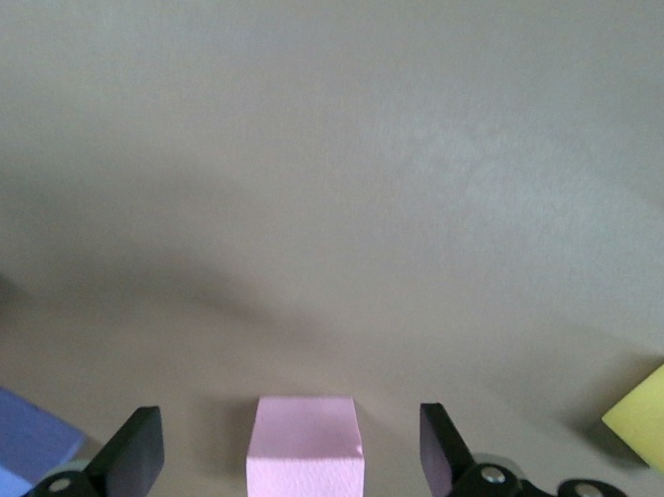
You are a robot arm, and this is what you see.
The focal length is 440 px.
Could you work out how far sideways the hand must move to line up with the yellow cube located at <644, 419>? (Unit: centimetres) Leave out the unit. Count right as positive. 21.0
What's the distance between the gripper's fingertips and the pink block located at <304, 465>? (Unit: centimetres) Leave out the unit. 7.3
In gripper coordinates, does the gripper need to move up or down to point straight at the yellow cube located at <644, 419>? down
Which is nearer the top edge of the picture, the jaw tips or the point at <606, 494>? the jaw tips
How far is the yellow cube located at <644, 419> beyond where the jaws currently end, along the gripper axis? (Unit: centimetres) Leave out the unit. 9.5
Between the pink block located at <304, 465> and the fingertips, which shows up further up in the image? the fingertips
